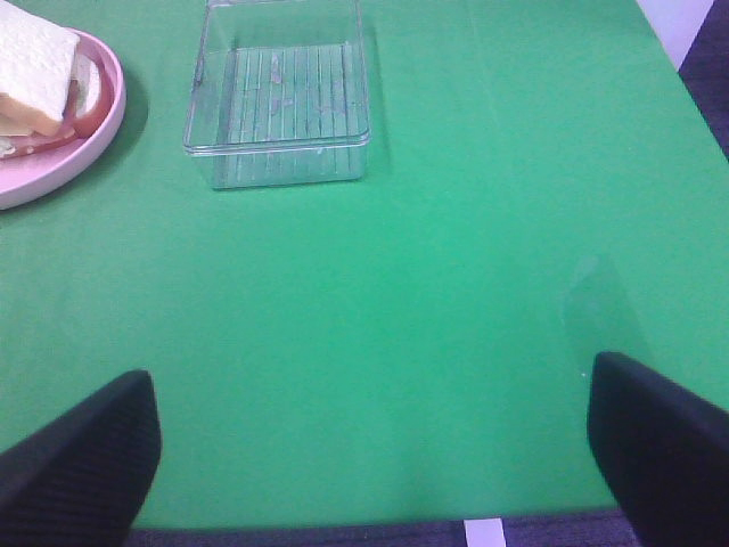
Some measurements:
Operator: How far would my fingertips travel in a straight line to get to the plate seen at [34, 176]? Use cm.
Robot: The fingertips are 38.2 centimetres from the plate seen at [34, 176].
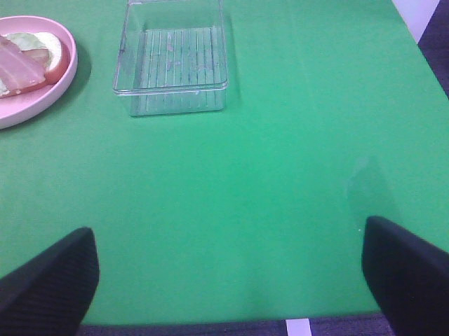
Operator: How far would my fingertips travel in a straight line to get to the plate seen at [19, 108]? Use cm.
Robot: The fingertips are 41.6 centimetres from the plate seen at [19, 108].
